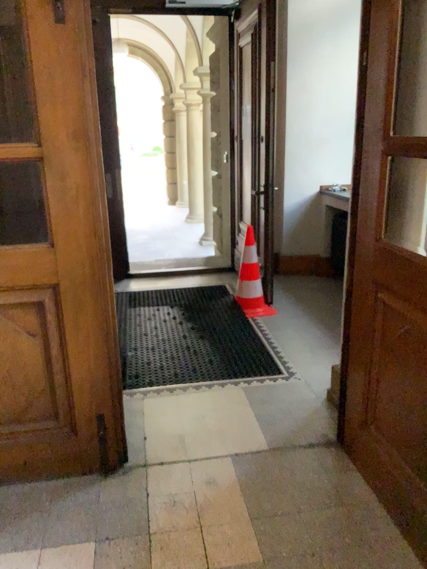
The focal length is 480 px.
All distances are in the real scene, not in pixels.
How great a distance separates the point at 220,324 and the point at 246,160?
57.4 inches

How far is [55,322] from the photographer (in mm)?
1927

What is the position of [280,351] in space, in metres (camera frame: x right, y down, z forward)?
(0.47, 0.51, 3.35)

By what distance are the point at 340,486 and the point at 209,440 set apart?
67 centimetres

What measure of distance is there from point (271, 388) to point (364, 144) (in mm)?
1558

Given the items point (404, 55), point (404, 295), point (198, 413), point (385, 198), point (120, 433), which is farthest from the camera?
point (198, 413)

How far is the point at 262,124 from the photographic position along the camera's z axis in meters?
4.03

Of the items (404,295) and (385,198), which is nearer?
(404,295)

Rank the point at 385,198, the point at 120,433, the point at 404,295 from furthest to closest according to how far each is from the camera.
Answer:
the point at 120,433, the point at 385,198, the point at 404,295

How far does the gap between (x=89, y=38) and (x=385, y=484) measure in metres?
2.01

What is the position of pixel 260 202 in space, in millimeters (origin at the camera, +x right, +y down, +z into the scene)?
(416, -664, 4176)

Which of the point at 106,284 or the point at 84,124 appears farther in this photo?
the point at 106,284

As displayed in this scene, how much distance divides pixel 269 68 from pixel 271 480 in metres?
3.15

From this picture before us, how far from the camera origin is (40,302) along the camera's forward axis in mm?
1896

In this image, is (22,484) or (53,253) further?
(22,484)

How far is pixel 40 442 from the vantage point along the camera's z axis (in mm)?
2078

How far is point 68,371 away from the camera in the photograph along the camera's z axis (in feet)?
6.55

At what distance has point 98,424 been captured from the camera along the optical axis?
2098mm

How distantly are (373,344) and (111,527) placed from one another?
49.9 inches

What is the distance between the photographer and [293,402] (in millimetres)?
2709

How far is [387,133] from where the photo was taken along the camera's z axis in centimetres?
185

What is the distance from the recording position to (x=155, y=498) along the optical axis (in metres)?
2.02

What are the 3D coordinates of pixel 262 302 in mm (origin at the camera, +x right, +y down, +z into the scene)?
(424, 205, 4070)
